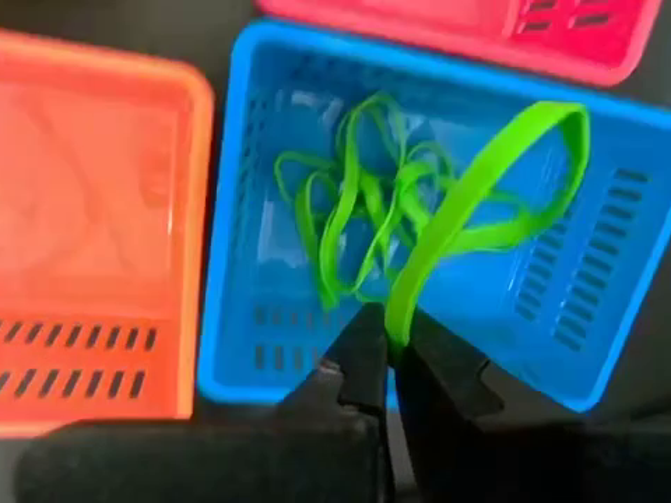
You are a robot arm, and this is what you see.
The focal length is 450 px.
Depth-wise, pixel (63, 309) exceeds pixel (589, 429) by 6 in.
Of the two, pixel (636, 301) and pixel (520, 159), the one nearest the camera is pixel (636, 301).
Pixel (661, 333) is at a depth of 10 in.
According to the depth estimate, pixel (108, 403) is 6 in from the camera.
